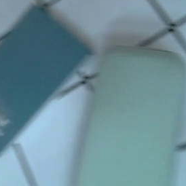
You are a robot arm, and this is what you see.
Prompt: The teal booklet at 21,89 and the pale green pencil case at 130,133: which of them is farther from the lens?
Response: The teal booklet

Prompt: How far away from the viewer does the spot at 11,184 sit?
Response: ~28.2 centimeters

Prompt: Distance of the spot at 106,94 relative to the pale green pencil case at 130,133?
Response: ~3.7 centimeters

